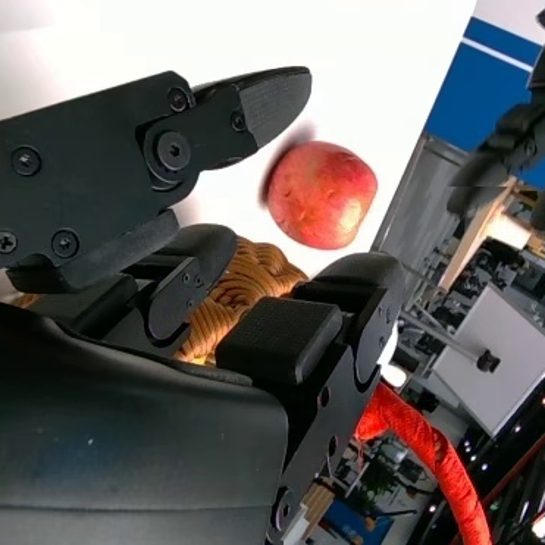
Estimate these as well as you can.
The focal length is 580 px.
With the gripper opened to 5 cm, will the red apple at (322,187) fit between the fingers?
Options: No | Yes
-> No
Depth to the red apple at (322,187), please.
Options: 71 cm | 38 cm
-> 38 cm
